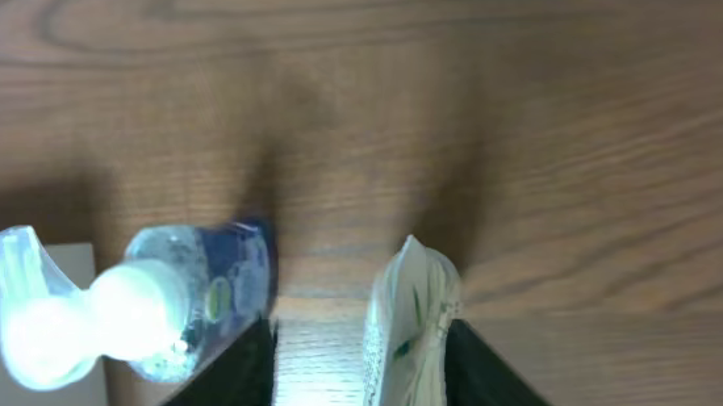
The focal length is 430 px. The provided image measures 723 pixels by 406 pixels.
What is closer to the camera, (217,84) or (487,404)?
(487,404)

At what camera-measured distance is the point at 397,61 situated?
0.959 feet

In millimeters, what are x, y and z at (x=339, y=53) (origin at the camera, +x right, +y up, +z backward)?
(-15, 106, -300)

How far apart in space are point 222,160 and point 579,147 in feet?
0.800

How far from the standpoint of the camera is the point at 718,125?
257mm

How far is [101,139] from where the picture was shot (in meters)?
0.330

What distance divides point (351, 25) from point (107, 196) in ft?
0.744

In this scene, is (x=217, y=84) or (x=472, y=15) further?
(x=217, y=84)

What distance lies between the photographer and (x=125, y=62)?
1.079 ft

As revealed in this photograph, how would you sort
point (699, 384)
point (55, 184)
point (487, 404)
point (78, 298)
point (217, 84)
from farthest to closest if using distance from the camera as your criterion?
1. point (55, 184)
2. point (217, 84)
3. point (699, 384)
4. point (78, 298)
5. point (487, 404)

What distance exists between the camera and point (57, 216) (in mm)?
335

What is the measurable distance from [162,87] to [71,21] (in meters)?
0.102

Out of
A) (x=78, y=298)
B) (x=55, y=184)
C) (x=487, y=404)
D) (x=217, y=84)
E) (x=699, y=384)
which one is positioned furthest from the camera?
(x=55, y=184)

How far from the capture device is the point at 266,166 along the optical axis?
1.004 feet

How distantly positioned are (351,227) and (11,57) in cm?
32.0

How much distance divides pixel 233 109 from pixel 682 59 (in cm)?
29.9

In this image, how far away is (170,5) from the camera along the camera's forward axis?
32.4cm

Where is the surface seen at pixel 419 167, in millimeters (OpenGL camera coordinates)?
(39, 24, -288)

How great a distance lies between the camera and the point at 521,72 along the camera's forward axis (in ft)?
0.913

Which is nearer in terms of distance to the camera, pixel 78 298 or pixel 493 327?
pixel 78 298

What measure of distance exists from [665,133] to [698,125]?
1.9cm

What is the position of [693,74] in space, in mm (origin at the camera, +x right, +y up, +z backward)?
(205, 80, -261)

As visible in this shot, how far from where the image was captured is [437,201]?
11.21 inches
